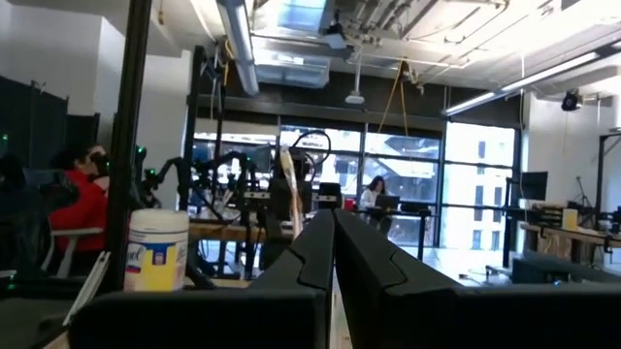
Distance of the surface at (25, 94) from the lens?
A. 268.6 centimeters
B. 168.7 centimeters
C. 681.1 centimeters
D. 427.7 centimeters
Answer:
A
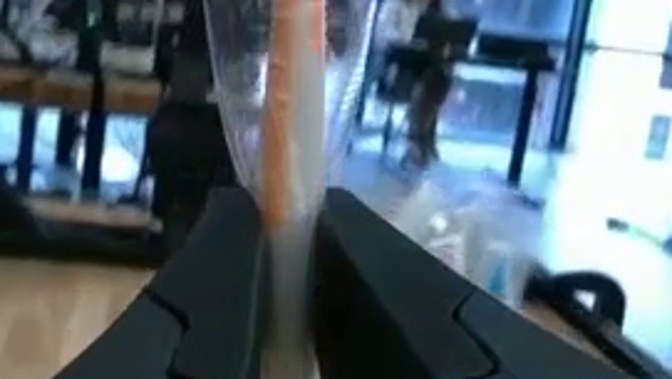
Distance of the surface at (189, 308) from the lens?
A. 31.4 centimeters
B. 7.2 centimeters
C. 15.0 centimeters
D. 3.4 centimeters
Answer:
B
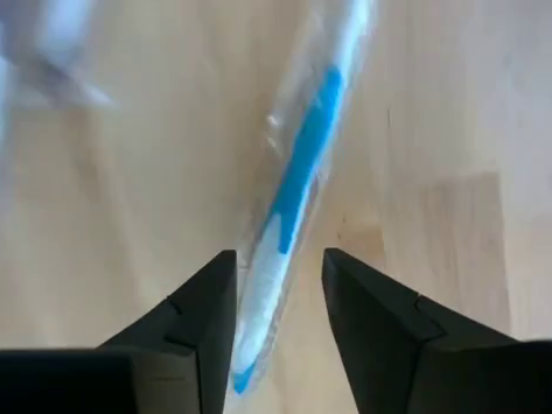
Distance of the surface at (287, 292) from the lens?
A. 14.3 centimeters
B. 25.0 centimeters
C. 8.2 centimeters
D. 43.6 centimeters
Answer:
A
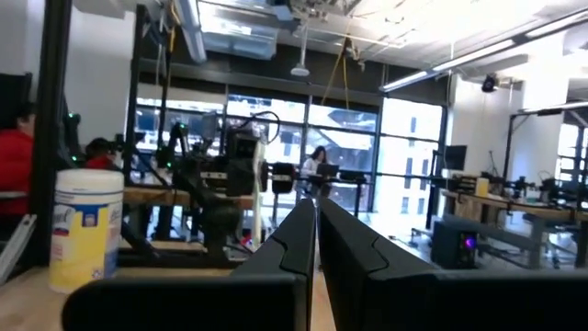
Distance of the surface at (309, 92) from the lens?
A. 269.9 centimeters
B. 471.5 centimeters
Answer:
B
